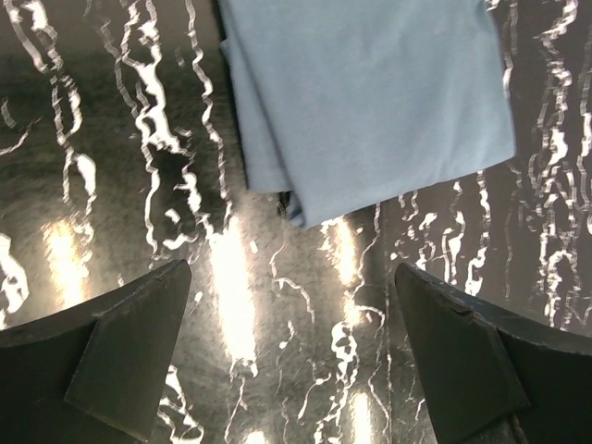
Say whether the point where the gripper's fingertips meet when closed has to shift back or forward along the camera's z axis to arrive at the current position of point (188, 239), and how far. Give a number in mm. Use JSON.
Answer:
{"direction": "forward", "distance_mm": 132}

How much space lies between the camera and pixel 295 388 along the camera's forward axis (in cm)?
33.7

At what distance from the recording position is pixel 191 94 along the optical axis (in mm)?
268

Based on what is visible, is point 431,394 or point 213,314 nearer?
point 431,394

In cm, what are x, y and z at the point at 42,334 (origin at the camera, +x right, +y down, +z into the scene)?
(-5.2, 2.2, 7.3)

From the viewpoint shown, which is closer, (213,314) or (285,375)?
(213,314)

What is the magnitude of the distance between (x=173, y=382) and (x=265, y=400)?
0.282 feet

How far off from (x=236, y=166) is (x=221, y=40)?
95 millimetres

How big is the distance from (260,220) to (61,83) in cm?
16.8

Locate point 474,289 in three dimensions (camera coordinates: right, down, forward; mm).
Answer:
(200, 72, 407)

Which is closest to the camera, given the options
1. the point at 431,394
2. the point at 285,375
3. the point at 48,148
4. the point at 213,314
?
the point at 431,394

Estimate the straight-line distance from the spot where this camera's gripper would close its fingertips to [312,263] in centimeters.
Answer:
17.7

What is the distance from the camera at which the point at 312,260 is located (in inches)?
12.78

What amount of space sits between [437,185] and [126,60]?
297 millimetres

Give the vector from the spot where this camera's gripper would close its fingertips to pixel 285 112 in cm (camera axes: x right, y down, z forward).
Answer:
(-0.7, -10.2, 11.4)

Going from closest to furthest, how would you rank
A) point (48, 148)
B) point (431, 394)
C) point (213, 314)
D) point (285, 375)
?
point (431, 394) → point (48, 148) → point (213, 314) → point (285, 375)

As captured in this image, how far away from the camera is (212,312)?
296mm

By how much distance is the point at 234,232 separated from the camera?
0.294m

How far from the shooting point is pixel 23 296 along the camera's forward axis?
0.803ft

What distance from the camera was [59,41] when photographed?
0.765 feet

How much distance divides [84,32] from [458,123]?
0.302 meters

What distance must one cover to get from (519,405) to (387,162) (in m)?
0.245

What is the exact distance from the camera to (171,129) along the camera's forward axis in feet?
0.873

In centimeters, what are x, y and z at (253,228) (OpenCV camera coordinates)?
(-3.6, 0.3, 30.0)

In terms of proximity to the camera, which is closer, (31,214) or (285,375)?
(31,214)

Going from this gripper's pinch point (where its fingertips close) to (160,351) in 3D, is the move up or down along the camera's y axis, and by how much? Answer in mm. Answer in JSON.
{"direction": "down", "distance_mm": 23}

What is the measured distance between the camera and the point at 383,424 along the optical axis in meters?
0.384
